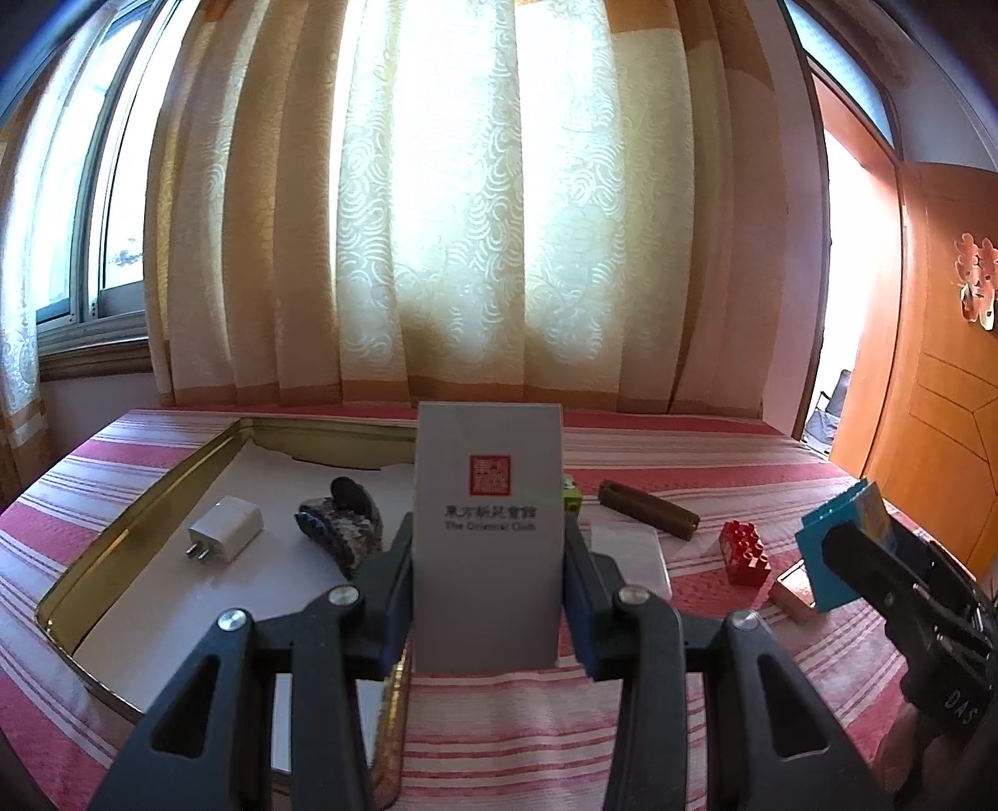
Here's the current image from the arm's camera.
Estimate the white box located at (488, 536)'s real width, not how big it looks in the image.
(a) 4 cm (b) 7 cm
a
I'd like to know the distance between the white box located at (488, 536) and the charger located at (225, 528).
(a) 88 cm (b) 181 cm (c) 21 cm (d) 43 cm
c
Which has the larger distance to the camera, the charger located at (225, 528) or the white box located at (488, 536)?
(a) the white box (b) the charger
b
